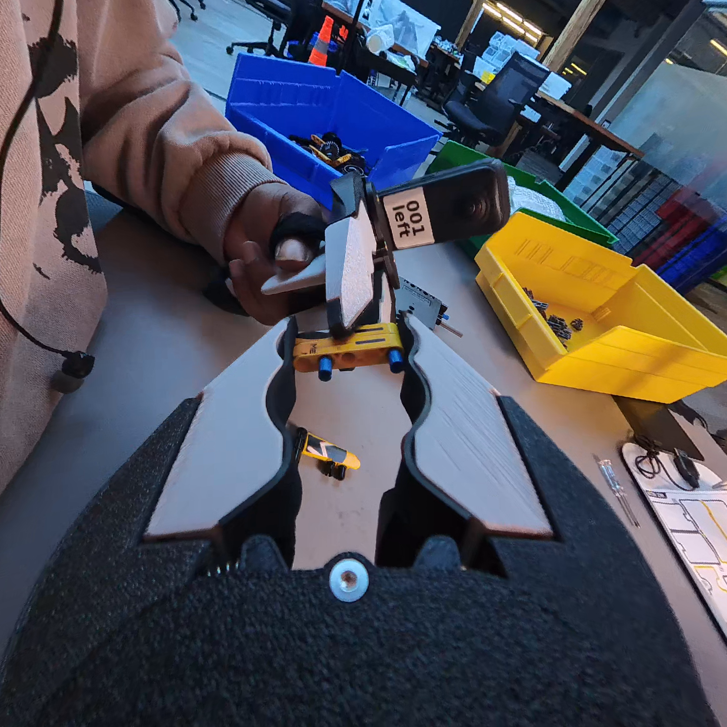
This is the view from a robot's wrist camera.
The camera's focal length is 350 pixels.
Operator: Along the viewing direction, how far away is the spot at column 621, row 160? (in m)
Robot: approx. 4.776m
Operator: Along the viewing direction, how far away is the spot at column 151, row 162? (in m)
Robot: approx. 0.264m
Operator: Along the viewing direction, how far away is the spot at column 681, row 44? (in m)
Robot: approx. 4.377m
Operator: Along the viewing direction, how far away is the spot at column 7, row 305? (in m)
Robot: approx. 0.137m
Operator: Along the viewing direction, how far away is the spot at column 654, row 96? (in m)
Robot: approx. 4.537m
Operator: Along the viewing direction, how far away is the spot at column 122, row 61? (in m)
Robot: approx. 0.248m
